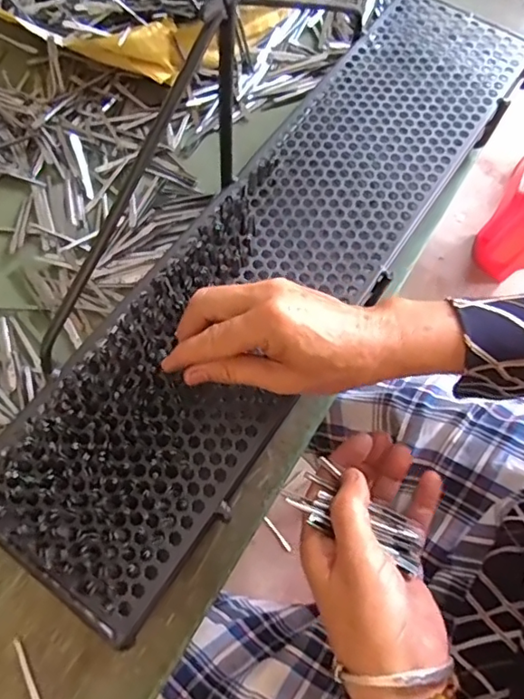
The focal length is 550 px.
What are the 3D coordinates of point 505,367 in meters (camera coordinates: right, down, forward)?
(0.144, 0.010, 0.334)

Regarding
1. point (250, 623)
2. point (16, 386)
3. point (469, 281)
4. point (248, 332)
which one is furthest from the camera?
point (469, 281)

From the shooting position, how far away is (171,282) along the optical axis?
39.5 centimetres

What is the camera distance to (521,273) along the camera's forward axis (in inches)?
45.33

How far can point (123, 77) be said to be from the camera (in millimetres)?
564

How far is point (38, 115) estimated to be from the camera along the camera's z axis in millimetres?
521

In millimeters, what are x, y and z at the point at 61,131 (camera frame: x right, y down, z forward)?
(-197, -215, 519)

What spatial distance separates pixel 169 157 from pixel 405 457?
359 millimetres

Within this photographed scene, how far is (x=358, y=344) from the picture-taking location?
31.5 centimetres

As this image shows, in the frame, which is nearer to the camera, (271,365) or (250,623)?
(271,365)

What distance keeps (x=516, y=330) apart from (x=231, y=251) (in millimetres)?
205

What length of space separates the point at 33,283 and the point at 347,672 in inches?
14.81

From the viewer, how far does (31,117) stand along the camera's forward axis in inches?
20.59

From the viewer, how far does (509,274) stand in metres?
1.17

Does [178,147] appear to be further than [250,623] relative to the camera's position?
Yes

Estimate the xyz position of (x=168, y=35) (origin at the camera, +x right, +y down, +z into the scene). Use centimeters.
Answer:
(-9.2, -30.9, 51.7)

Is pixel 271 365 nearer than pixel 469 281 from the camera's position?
Yes

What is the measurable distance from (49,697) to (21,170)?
17.13 inches

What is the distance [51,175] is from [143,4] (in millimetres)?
192

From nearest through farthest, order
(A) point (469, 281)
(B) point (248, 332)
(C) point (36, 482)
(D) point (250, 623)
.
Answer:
1. (B) point (248, 332)
2. (C) point (36, 482)
3. (D) point (250, 623)
4. (A) point (469, 281)

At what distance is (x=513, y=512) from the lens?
41.7 centimetres

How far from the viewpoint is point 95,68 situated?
0.57 metres

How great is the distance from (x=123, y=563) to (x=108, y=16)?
0.48m
